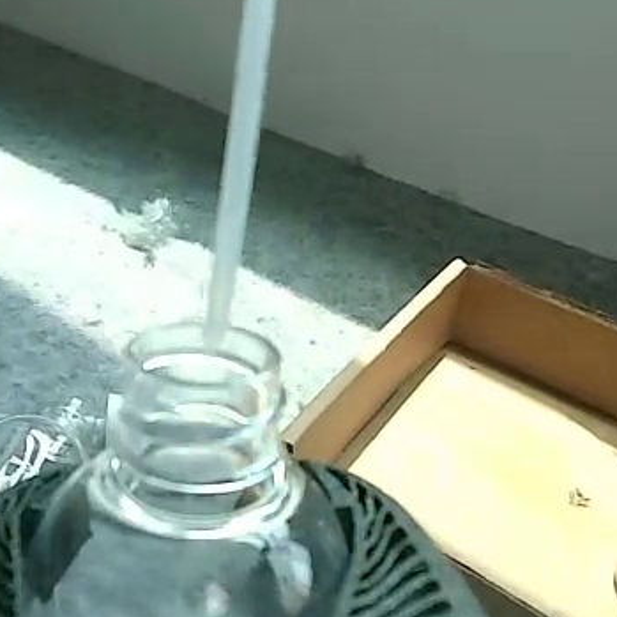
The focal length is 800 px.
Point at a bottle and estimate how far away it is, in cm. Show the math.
Position in the image: (186, 564)
Endpoints: (34, 537), (343, 537)
Size in the image = 343 − 34 = 309 px
Physical size ≈ 4.0 cm
Depth = focal length × physical size / size in the image = 800 × 4.0 / 309 = 10.4 cm
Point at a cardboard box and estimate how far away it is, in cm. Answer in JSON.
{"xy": [515, 416], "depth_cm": 32.0}
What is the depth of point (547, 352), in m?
0.331
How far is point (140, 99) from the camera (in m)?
0.543
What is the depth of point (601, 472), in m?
0.300
